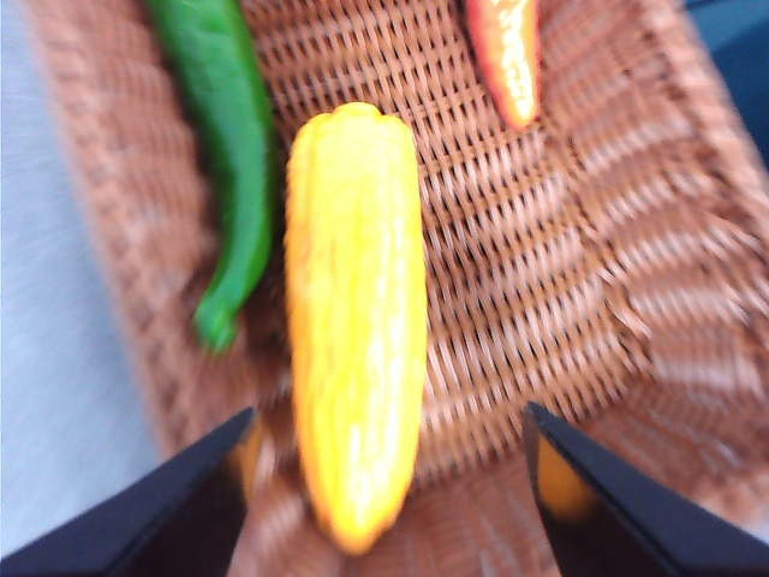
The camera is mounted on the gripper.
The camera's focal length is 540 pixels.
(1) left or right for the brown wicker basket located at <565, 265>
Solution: Right, as far as I can tell.
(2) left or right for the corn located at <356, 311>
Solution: Left, as far as I can tell.
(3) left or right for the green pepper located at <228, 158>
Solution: Left, as far as I can tell.
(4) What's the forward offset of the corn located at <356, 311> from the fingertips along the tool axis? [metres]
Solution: Looks like 0.047m.
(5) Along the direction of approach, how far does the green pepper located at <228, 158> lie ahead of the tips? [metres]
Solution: About 0.096m, forward only.
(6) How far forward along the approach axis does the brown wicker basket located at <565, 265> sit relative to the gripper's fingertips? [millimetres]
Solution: 103mm ahead.
